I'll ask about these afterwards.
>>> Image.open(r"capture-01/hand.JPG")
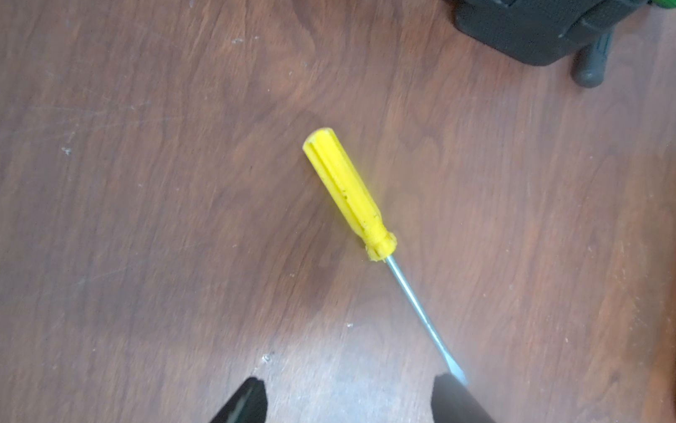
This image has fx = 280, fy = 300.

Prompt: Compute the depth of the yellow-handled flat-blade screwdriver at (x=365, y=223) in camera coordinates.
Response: around 0.143m

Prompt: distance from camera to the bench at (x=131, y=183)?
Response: around 0.140m

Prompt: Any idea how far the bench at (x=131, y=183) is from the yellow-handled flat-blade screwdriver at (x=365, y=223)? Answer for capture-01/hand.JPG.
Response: around 0.114m

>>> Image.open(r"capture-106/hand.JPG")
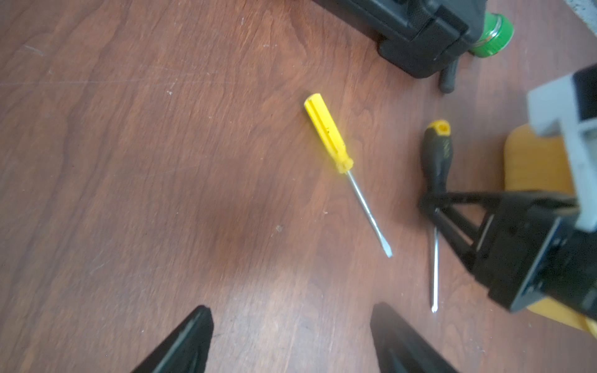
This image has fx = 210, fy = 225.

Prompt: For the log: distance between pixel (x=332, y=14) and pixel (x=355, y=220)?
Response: around 0.199m

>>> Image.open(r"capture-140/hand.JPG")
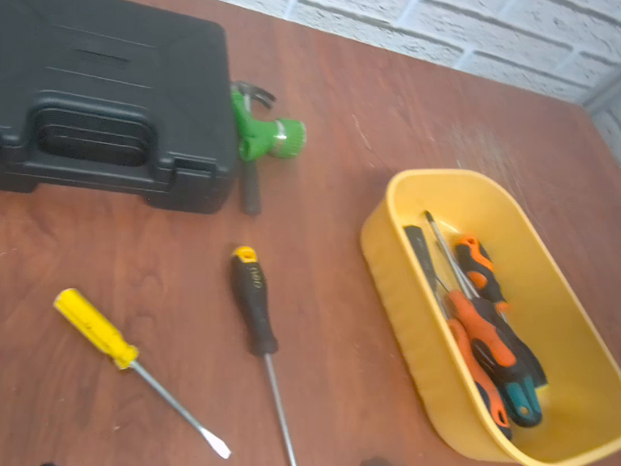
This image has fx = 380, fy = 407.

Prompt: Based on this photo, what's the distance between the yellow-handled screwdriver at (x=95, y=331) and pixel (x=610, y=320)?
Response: around 0.568m

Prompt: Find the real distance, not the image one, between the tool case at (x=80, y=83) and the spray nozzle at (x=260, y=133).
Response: around 0.166m

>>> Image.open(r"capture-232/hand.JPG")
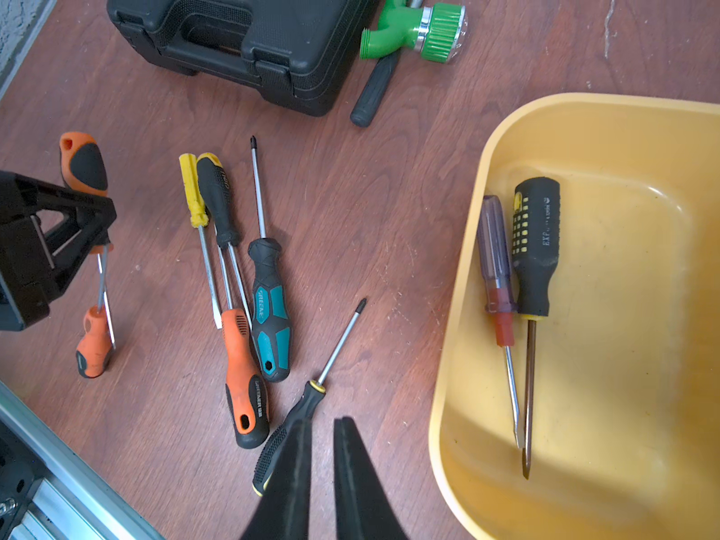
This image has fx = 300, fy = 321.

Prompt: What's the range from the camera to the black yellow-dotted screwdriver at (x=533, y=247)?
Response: around 0.219m

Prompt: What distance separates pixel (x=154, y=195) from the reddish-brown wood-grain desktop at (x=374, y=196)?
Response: around 0.224m

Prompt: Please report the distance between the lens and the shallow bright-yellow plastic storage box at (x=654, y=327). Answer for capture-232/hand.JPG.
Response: around 0.227m

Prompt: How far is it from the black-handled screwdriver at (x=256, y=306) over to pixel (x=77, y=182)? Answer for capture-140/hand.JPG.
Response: around 0.179m

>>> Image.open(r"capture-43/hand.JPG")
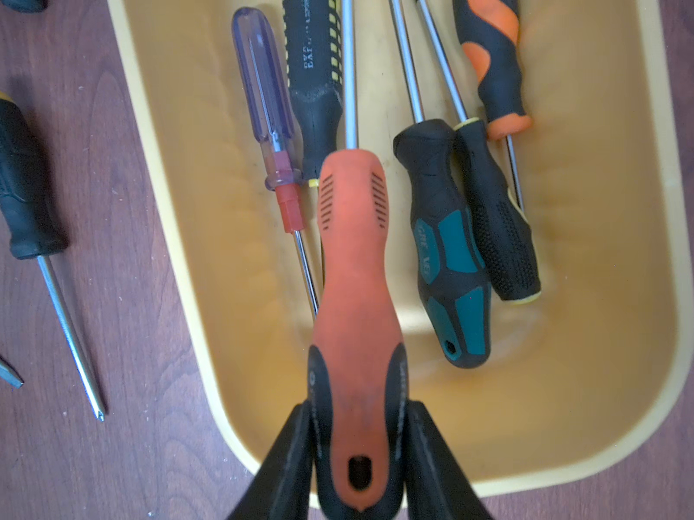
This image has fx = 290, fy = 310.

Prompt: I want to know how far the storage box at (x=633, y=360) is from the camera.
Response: around 0.100m

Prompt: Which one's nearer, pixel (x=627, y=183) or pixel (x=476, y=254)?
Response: pixel (x=627, y=183)

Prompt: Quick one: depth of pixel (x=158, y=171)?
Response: around 0.102m

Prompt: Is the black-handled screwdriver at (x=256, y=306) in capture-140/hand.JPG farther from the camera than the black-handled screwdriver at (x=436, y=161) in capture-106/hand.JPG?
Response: yes

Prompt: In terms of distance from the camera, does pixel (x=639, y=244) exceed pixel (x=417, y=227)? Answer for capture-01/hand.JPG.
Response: yes

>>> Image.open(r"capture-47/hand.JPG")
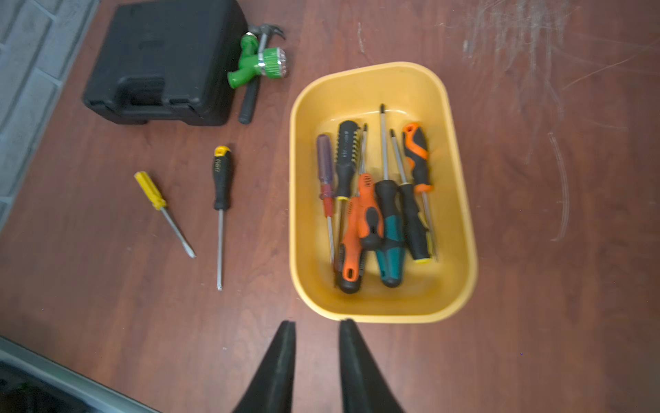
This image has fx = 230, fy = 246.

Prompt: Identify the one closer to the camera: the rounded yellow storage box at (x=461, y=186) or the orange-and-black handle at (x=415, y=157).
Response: the rounded yellow storage box

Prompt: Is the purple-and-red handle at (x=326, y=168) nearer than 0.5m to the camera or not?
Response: yes

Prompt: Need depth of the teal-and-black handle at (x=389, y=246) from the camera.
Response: around 0.240m

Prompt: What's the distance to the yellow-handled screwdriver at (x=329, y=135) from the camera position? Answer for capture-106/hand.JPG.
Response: around 0.184m

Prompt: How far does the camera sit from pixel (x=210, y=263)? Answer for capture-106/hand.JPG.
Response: around 0.158m

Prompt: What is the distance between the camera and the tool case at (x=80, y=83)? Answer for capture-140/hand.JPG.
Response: around 0.278m

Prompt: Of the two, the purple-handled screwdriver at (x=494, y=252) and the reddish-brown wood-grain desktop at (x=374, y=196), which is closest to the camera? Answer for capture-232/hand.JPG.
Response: the purple-handled screwdriver

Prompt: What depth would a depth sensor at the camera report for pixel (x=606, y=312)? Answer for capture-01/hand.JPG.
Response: around 0.185m

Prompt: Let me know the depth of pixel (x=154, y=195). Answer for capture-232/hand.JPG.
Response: around 0.287m

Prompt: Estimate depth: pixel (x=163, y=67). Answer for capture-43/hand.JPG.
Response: around 0.110m

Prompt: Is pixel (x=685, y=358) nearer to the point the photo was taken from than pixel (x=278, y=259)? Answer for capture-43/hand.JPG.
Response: yes

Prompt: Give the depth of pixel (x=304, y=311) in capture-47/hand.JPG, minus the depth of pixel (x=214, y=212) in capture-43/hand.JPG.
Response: 0.156m

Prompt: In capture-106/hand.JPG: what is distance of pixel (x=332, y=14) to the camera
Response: around 0.216m

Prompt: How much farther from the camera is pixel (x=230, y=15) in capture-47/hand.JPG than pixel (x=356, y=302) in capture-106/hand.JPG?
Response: 0.159m

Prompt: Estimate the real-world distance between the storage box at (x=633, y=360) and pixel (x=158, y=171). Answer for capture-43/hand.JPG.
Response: around 0.178m

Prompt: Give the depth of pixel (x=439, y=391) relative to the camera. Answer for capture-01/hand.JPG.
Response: around 0.085m

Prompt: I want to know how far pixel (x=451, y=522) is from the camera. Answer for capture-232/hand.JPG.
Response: around 0.225m

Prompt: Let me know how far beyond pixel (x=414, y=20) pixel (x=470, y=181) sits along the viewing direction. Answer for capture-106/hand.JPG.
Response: around 0.074m

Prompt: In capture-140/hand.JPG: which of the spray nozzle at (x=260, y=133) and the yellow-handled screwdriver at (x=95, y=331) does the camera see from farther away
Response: the spray nozzle

